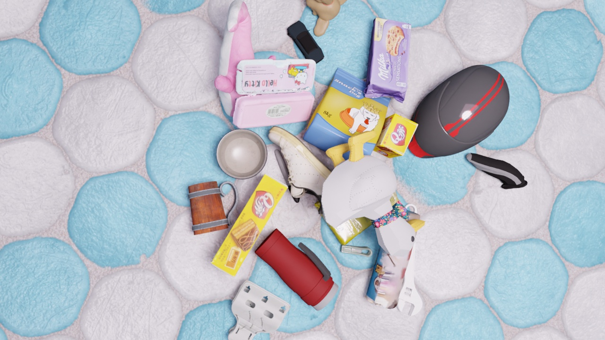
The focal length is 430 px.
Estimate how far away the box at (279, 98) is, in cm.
96.7
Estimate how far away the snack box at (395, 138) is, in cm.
102.6
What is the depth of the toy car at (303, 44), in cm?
104.8
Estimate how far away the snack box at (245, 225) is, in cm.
98.5
